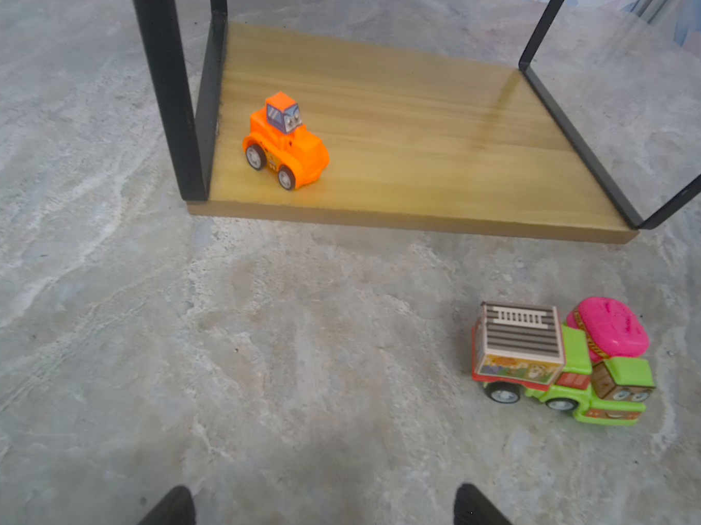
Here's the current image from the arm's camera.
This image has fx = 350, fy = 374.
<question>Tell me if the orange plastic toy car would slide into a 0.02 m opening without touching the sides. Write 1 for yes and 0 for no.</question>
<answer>0</answer>
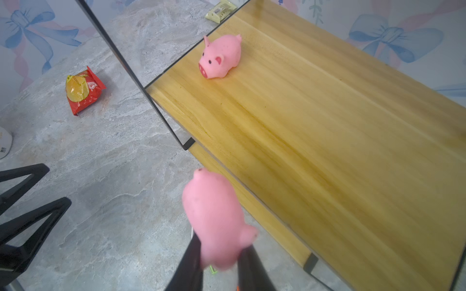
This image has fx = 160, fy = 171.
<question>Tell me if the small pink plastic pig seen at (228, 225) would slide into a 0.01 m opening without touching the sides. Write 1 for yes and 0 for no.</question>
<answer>0</answer>
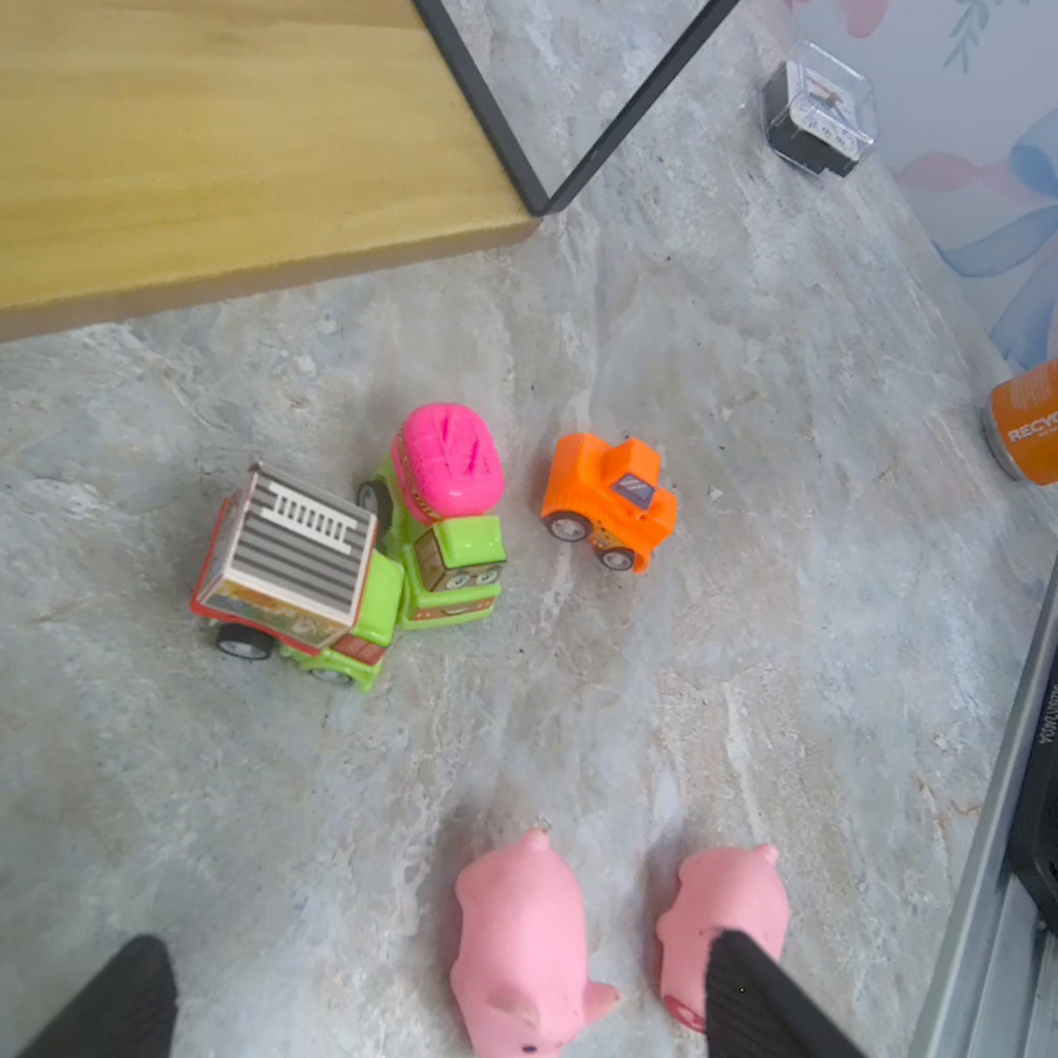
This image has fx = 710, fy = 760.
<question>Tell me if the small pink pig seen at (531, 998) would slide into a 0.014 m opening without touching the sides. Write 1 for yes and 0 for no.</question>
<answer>0</answer>
